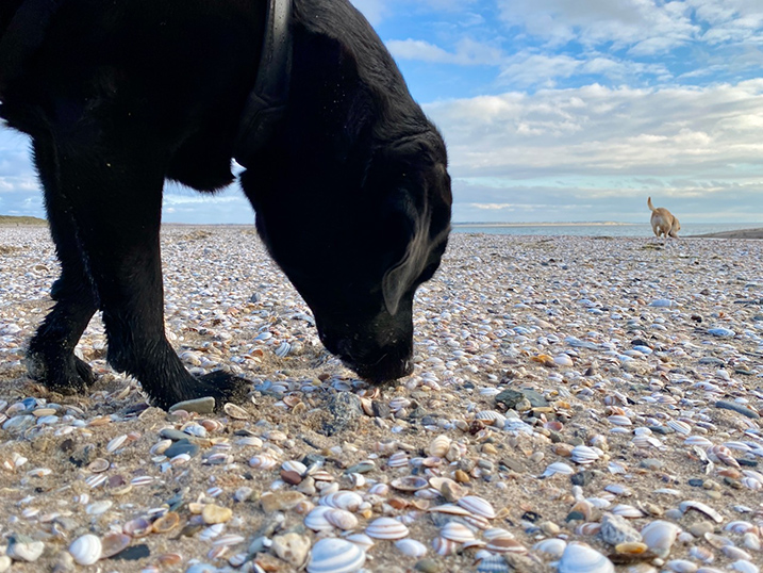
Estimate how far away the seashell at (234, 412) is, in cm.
56.9
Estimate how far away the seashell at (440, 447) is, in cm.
48.4
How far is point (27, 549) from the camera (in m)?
0.339
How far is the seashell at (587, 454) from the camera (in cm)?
48.5
